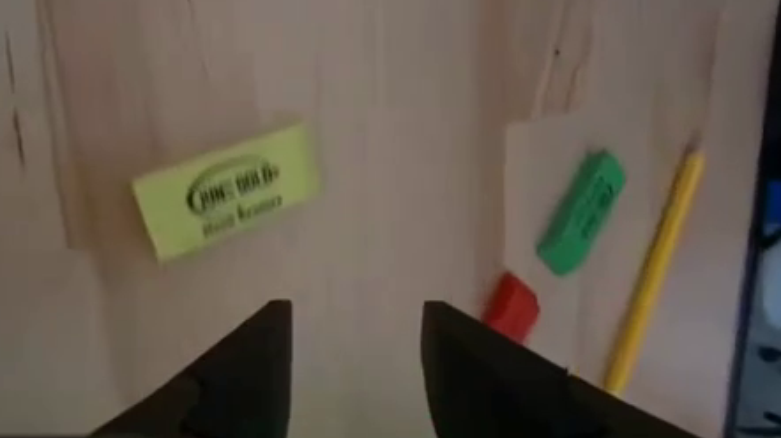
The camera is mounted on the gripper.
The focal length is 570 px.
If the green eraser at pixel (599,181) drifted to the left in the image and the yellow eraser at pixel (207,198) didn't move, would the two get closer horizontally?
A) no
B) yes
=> B)
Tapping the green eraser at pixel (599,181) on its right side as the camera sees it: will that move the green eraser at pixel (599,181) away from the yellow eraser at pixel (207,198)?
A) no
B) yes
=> A)
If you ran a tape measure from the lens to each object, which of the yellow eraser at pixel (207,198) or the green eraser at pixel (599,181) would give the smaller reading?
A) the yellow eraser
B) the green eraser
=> A)
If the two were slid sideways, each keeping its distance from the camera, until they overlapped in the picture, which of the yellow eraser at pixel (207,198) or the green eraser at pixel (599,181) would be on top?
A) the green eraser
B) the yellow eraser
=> B)
